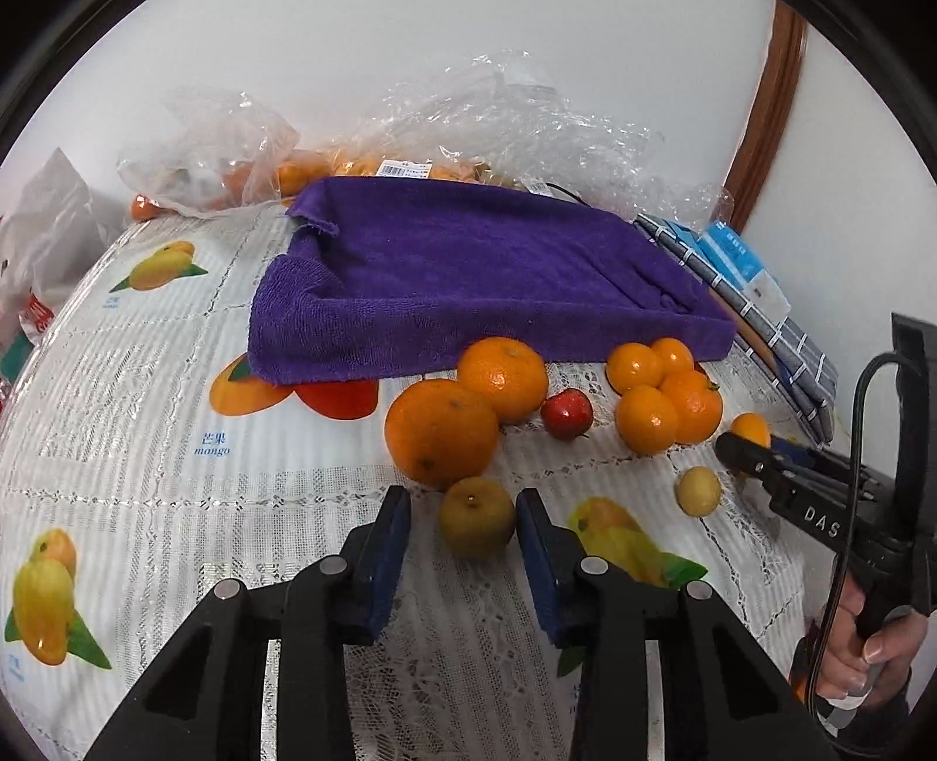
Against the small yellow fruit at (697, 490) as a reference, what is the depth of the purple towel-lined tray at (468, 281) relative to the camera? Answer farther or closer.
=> farther
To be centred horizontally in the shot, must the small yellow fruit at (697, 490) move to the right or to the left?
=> left
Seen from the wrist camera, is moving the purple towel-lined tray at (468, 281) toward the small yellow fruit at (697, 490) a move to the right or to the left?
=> right
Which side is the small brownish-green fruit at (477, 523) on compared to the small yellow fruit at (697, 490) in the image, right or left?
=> left
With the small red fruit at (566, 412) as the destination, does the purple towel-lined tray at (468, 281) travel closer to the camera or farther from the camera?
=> closer
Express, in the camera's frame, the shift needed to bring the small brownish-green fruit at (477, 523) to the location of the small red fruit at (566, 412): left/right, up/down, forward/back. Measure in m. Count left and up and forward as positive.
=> (-0.041, +0.033, +0.047)
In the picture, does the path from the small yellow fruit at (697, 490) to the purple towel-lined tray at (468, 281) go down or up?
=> up
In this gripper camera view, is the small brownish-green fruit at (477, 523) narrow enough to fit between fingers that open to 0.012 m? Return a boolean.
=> false
